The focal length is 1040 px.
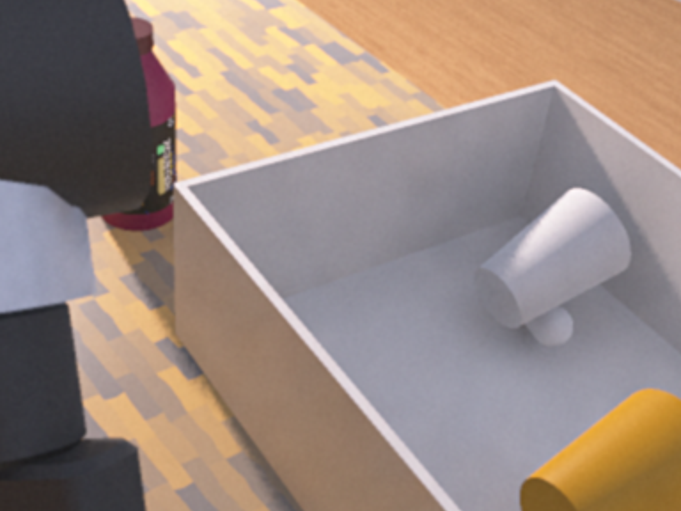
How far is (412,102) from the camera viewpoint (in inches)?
36.90

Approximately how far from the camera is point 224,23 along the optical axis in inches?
39.99

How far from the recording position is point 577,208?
0.676m

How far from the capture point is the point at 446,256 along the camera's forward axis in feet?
2.510

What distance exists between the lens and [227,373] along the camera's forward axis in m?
0.619

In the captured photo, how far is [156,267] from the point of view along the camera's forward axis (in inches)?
28.73

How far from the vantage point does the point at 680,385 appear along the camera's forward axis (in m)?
0.682

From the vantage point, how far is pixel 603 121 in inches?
27.89
